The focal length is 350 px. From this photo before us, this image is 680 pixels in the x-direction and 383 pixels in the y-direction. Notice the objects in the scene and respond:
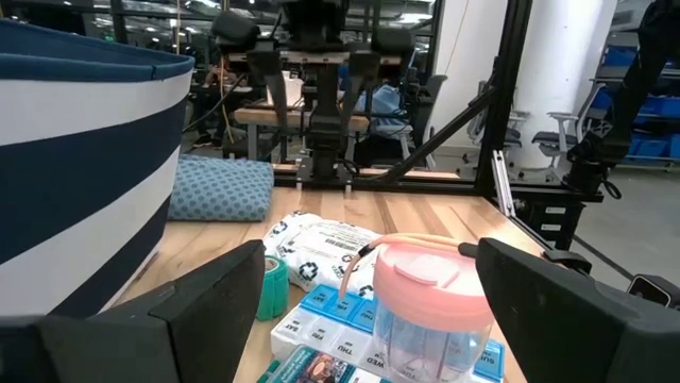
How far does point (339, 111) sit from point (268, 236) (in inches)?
13.60

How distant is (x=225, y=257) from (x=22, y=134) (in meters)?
0.12

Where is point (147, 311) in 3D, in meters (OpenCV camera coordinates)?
(-0.035, 0.021, 0.061)

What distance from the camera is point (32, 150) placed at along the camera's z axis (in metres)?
0.15

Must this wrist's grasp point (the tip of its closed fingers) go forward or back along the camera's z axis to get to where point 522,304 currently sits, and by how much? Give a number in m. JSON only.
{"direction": "back", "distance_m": 0.026}

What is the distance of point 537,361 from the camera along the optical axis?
0.260 feet

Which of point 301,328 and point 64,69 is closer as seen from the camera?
point 64,69

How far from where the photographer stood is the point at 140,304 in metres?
0.06

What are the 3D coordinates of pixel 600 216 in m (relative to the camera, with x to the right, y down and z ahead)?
(2.426, 0.196, 3.195)

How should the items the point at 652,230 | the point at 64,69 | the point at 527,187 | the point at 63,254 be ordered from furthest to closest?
the point at 652,230, the point at 527,187, the point at 63,254, the point at 64,69

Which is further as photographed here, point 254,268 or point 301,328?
point 301,328

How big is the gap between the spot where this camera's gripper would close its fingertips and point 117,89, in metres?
0.17

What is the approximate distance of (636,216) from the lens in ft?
10.62

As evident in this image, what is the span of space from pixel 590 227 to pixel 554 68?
5.711ft

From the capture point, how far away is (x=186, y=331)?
6.3cm

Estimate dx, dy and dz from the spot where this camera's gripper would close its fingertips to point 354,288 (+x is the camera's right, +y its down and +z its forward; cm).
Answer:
(0.3, 7.9, 25.5)

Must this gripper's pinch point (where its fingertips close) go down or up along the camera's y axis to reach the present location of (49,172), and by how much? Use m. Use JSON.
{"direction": "up", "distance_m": 0.030}

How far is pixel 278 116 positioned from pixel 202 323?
282mm

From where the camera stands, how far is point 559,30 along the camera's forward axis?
139.08 inches

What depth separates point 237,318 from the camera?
8.4 centimetres

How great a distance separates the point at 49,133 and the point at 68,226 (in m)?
0.06

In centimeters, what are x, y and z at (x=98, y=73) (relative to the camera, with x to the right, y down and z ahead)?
(-12.1, -6.0, 16.9)

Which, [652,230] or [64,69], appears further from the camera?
[652,230]

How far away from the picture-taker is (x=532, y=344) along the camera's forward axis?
0.08m

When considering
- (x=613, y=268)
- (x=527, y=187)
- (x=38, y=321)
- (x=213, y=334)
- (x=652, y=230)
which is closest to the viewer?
(x=38, y=321)

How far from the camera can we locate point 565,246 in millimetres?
818

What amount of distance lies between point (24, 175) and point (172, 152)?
0.15 m
